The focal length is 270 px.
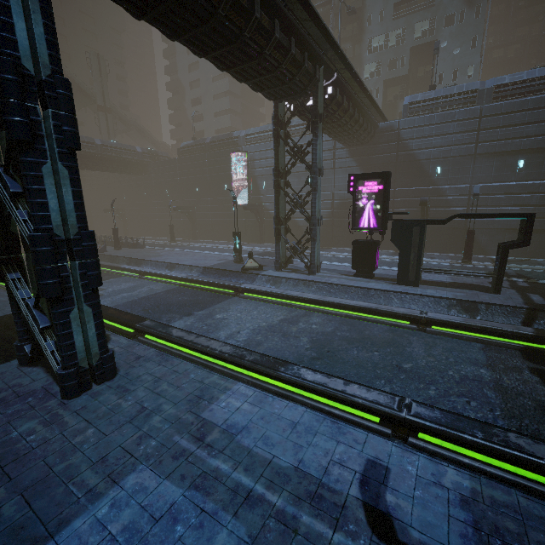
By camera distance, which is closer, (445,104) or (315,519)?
(315,519)

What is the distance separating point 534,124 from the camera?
20281mm

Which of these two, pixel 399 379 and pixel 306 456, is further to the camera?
pixel 399 379

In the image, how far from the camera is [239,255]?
71.1 feet

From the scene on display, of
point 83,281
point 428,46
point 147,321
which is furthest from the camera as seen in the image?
point 428,46

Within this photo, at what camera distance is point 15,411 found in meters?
5.78

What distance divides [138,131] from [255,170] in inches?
1443

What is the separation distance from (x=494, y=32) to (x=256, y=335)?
229 feet

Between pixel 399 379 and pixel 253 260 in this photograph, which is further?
pixel 253 260

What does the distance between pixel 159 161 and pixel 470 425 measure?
154 ft

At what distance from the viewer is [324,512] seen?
3756 millimetres

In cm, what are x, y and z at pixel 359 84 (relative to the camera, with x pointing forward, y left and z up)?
(1800, -577, 1240)

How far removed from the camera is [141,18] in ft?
28.3

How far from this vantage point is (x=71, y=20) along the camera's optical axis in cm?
5384

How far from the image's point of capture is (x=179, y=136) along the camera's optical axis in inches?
2286

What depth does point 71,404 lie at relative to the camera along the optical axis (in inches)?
234

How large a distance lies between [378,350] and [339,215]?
837 inches

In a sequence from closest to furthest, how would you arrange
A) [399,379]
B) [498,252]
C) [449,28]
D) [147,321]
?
[399,379]
[147,321]
[498,252]
[449,28]

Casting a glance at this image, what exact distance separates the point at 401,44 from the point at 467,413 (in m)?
44.8

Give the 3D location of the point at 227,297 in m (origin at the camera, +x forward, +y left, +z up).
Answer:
(16.77, 2.75, -1.55)

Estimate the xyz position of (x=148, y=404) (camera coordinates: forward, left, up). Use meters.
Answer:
(5.91, 2.69, -2.87)

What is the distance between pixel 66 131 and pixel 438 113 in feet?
90.1

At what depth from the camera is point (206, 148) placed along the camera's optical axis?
122 ft
